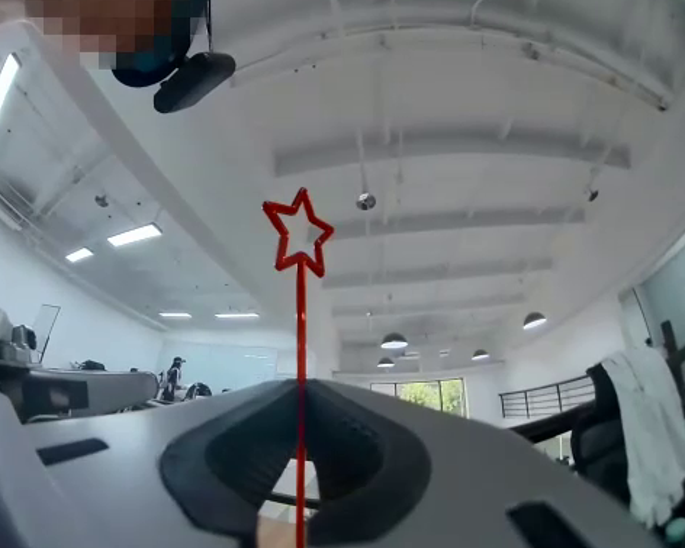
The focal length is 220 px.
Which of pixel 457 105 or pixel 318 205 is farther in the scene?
pixel 318 205

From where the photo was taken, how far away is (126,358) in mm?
4527

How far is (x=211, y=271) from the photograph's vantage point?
4738 millimetres

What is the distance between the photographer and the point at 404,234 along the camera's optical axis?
12.109 feet

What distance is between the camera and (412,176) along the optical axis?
110.78 inches

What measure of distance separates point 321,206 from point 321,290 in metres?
2.33

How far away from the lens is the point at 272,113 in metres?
1.93

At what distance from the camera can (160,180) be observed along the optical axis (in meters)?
0.97

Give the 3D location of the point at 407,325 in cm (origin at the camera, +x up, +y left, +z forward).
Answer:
(-158.2, -202.1, 674.0)

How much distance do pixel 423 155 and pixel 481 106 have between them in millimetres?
887

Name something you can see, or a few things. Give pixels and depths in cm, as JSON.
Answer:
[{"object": "star stick", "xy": [299, 241], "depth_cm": 364.7}]

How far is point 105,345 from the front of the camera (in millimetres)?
3892

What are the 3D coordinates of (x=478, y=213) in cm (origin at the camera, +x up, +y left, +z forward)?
(100.7, -233.5, 350.0)

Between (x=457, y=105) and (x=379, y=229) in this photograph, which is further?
(x=379, y=229)

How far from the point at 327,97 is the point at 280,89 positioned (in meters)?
0.47

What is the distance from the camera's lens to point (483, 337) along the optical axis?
765.2 cm

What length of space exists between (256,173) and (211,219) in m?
1.21

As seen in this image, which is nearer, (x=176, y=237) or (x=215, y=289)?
(x=176, y=237)
